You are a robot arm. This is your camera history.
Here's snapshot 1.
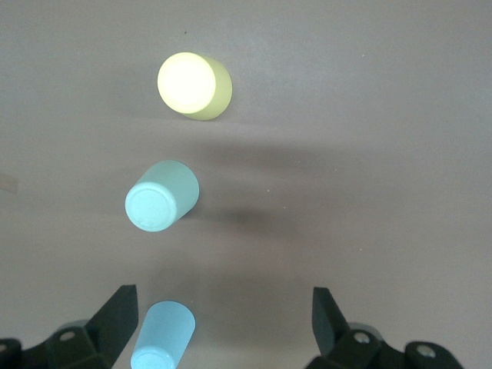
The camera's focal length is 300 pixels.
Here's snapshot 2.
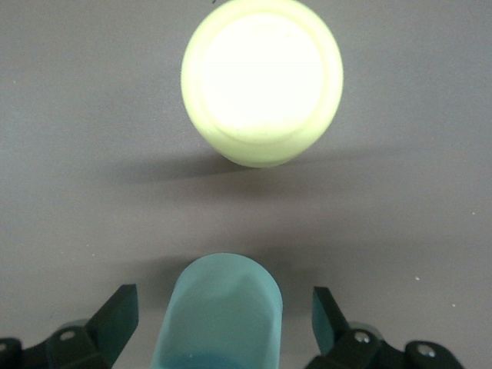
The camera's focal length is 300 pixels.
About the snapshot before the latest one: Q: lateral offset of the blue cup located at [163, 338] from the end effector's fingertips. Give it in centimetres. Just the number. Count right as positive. -10
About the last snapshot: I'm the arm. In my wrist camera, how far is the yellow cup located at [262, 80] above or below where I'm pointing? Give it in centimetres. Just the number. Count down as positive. -10
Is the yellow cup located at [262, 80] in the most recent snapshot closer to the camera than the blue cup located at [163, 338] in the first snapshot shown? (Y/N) Y
